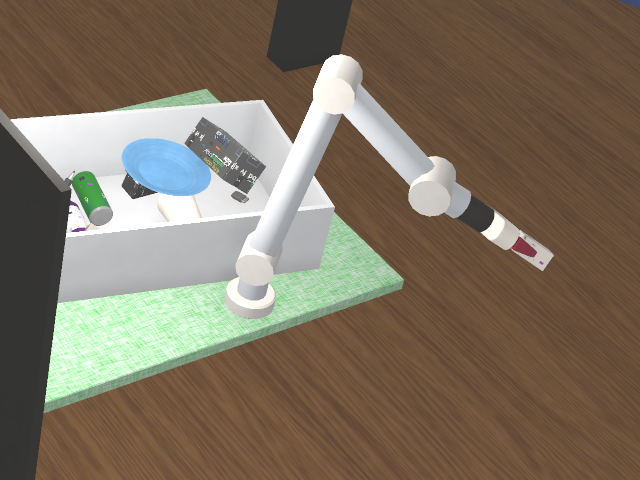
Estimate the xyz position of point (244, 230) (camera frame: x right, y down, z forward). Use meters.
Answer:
(-0.155, -0.020, 3.191)

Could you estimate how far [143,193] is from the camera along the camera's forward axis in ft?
10.79

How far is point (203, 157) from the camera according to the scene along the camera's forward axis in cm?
330.9

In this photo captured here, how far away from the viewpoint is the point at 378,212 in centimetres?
506.8

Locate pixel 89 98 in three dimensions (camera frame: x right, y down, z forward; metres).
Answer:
(-0.780, -0.479, 5.251)

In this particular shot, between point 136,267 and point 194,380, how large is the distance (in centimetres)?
119.4

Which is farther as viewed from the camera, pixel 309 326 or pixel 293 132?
pixel 293 132

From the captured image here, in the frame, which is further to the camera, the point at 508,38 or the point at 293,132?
the point at 508,38

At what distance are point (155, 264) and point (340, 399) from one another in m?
1.31

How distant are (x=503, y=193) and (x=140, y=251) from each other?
7.906 feet

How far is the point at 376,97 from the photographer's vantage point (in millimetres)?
5621

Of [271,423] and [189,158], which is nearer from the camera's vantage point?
[189,158]

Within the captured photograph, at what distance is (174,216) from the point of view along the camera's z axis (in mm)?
3304

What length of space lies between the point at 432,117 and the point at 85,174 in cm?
242.6

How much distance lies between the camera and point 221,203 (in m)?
3.47

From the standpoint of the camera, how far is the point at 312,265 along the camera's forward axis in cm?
334.3

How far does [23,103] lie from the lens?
16.900ft
